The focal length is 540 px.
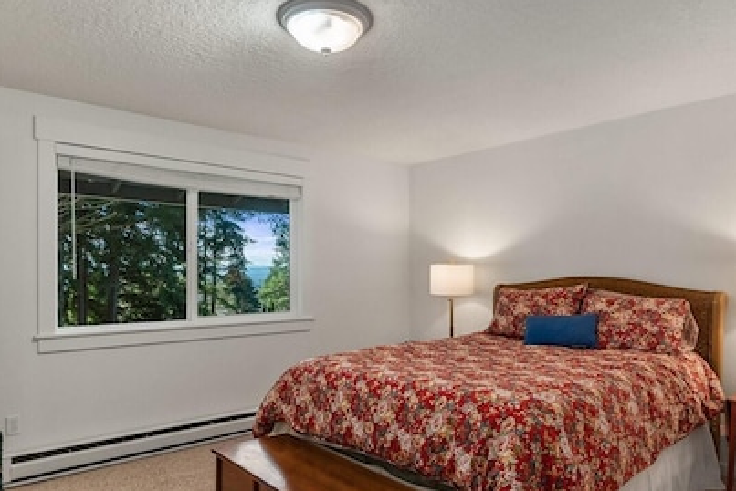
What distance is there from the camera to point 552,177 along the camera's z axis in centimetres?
418

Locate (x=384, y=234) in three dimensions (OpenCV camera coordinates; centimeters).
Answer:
(15, -9, 515)

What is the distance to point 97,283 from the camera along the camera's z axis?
3.65 meters

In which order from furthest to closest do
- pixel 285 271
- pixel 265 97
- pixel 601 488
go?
1. pixel 285 271
2. pixel 265 97
3. pixel 601 488

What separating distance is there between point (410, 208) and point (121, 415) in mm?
3147

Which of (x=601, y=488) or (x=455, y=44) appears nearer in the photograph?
(x=601, y=488)

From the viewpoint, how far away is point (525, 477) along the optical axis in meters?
1.73

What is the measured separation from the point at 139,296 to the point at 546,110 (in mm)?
3051

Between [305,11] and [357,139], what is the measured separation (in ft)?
7.05

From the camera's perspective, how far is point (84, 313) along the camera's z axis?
358 cm

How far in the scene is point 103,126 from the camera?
11.7ft

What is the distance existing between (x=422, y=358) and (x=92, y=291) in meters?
2.29

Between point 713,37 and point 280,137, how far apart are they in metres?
2.86

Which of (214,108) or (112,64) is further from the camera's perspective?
(214,108)

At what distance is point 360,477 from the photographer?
2046 mm

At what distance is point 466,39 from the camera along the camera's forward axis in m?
2.57

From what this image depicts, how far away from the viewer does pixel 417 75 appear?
3016 mm

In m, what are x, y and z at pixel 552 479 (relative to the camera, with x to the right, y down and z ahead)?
(0.63, 0.80, 1.77)

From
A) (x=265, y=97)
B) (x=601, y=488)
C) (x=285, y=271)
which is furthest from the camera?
(x=285, y=271)

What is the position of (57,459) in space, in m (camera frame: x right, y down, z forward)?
(-1.87, 1.29, 3.15)

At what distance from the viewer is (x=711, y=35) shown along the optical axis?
254 centimetres

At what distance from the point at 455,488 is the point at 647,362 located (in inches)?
58.1

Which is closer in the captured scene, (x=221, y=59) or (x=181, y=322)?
(x=221, y=59)
